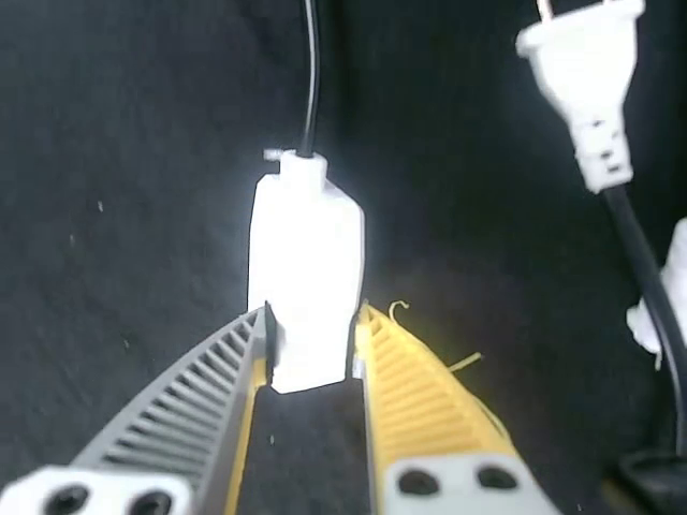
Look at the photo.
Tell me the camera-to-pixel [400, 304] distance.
13 cm.

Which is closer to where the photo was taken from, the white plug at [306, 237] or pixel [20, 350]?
The white plug at [306, 237].

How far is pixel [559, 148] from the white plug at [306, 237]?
6 cm.

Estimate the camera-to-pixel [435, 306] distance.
13 cm.

